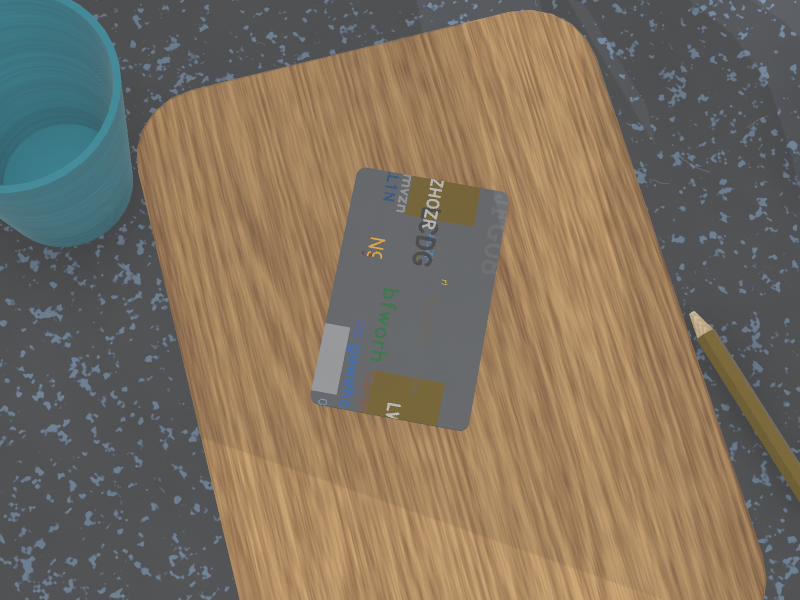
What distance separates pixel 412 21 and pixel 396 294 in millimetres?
229

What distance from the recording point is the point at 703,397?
0.50 metres

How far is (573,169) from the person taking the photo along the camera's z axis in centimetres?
52.3

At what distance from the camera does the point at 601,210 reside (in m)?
0.52

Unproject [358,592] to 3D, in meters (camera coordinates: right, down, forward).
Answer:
(-0.013, 0.095, 0.482)

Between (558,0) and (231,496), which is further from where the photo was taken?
(558,0)

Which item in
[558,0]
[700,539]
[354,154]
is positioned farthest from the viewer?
[558,0]

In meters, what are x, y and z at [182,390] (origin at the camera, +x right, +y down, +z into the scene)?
(-0.095, 0.039, 0.650)

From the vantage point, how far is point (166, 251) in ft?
1.69

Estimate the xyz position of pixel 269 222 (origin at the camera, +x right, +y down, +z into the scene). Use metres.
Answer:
(-0.045, -0.027, 0.517)

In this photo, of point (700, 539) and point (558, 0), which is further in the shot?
point (558, 0)

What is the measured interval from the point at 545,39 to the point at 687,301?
0.570 feet

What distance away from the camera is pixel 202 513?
63.5 centimetres

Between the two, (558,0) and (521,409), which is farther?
(558,0)

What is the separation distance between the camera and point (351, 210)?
51.8 cm

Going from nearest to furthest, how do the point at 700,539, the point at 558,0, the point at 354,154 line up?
1. the point at 700,539
2. the point at 354,154
3. the point at 558,0

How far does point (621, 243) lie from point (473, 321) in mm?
59

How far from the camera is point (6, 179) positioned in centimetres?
67.2

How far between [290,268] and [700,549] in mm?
166

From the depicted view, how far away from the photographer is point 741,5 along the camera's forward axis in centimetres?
70.2

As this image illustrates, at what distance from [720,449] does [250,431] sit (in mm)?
157

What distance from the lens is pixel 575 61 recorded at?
21.04 inches

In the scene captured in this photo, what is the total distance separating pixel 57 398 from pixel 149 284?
64 mm
